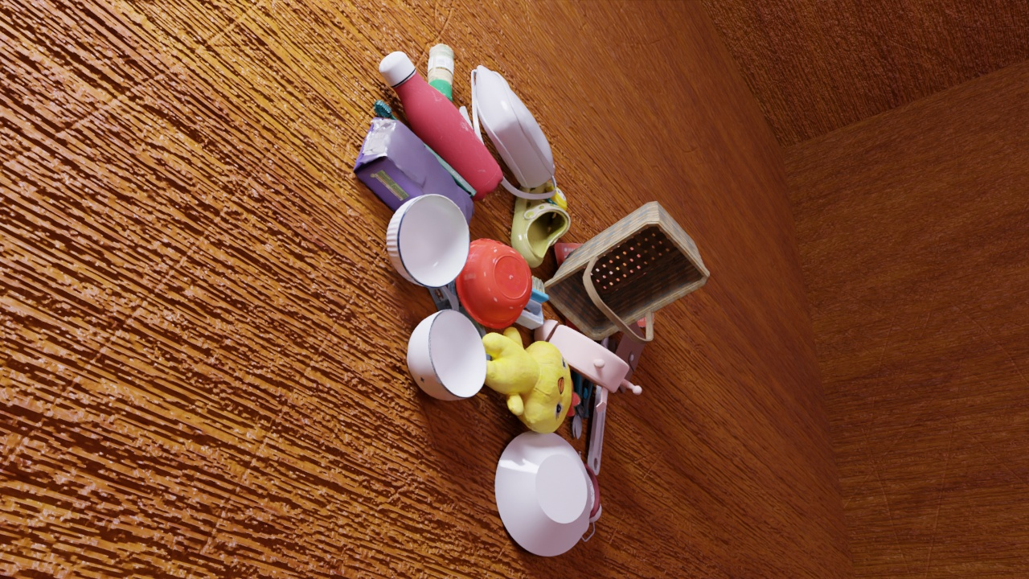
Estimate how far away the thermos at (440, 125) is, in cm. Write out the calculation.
Edge pixels: (380, 61), (497, 186)
Actual size across the view ~ 24.6 cm
Apparent size = sqrt((497 - 380)**2 + (186 - 61)**2) = 171 px
Focal length ~ 740 px
Depth = focal length * actual size / apparent size = 740 * 24.6 / 171 = 106.5 cm
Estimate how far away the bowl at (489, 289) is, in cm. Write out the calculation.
Edge pixels: (493, 240), (494, 329)
Actual size across the view ~ 12.5 cm
Apparent size = sqrt((494 - 493)**2 + (329 - 240)**2) = 89 px
Depth = focal length * actual size / apparent size = 740 * 12.5 / 89 = 103.9 cm
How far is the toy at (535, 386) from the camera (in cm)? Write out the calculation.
Edge pixels: (486, 333), (568, 415)
Actual size across the view ~ 16.3 cm
Apparent size = sqrt((568 - 486)**2 + (415 - 333)**2) = 116 px
Depth = focal length * actual size / apparent size = 740 * 16.3 / 116 = 104.0 cm
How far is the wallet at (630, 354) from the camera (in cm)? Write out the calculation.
Edge pixels: (645, 319), (625, 378)
Actual size across the view ~ 11.3 cm
Apparent size = sqrt((645 - 625)**2 + (378 - 319)**2) = 62 px
Depth = focal length * actual size / apparent size = 740 * 11.3 / 62 = 134.9 cm
